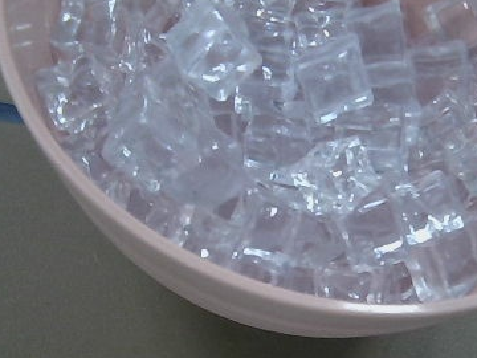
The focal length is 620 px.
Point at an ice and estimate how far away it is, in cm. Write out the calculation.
Position in the image: (331, 76)
Opposite edges: (322, 46), (348, 110)
Apparent size = √((348 − 322)² + (110 − 46)²) = 69 px
Physical size ≈ 2.6 cm
Depth = focal length × physical size / apparent size = 620 × 2.6 / 69 = 23.4 cm
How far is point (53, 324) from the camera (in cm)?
23.0
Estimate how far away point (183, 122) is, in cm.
19.6
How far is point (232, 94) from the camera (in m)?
0.213
